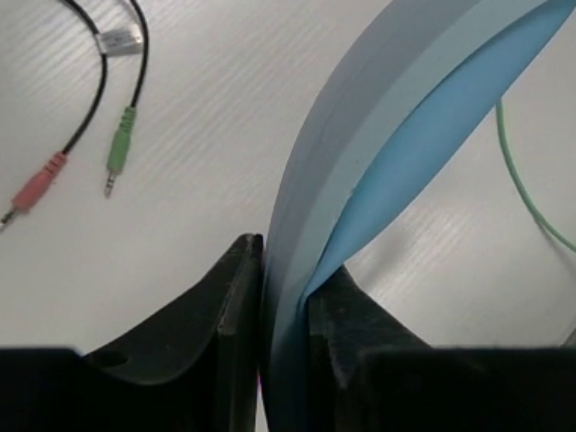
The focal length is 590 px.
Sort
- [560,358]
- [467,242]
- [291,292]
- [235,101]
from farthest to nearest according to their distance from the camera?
[467,242] > [235,101] > [291,292] > [560,358]

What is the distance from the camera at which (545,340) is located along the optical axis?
39.4 centimetres

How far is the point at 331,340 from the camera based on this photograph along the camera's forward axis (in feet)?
0.269

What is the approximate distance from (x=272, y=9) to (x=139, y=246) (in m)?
0.153

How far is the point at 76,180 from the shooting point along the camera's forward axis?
12.24 inches

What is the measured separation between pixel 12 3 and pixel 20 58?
28 mm

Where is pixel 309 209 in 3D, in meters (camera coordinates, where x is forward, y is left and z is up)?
(0.104, -0.004, 0.001)

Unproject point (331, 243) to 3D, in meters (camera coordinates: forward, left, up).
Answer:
(0.108, -0.008, -0.005)

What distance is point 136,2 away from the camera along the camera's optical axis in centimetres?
31.6

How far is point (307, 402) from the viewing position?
0.369 feet

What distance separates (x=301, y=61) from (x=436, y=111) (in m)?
0.248

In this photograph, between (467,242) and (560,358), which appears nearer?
(560,358)

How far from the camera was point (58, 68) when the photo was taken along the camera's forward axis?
306 mm

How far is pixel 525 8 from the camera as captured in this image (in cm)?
9.5

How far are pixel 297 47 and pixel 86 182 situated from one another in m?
0.140

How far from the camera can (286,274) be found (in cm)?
10.7

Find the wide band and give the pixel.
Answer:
(455,9)

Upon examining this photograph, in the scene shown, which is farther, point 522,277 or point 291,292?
point 522,277
